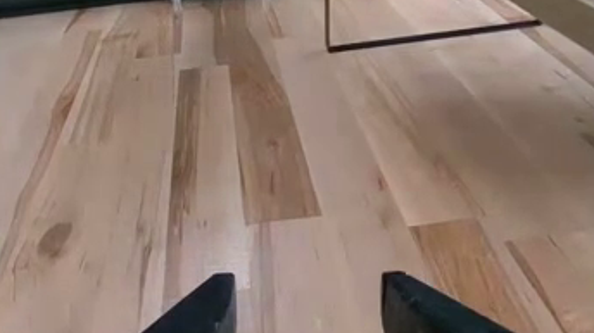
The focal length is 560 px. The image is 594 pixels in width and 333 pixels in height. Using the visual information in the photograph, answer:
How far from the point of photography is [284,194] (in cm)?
34.2

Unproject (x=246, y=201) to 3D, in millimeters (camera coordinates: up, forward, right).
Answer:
(-21, 338, -31)

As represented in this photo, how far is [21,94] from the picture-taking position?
48.6 cm

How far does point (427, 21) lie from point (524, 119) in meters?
0.201

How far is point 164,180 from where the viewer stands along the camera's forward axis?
0.361 metres

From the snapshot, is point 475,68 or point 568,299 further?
point 475,68

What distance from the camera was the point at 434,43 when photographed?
20.49 inches

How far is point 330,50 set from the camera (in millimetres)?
520

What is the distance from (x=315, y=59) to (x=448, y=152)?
0.181 meters

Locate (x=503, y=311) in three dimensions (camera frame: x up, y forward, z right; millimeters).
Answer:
(-67, 258, 94)

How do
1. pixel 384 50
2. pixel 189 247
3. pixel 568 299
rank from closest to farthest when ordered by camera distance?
pixel 568 299 → pixel 189 247 → pixel 384 50

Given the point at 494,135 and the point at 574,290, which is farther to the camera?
the point at 494,135

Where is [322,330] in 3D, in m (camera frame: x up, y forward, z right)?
(-0.075, 0.254, 0.011)

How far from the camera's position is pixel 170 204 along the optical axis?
339 millimetres

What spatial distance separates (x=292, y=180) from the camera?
1.159 feet

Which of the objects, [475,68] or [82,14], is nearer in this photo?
[475,68]

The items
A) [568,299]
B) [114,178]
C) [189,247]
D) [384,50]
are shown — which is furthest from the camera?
[384,50]

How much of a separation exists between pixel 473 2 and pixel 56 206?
1.536 ft

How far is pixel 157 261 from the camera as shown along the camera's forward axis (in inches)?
11.71

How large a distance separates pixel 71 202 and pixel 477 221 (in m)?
0.243

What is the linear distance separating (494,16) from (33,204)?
45.6 cm

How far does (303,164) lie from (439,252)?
0.112 metres

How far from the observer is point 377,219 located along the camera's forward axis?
1.045 feet
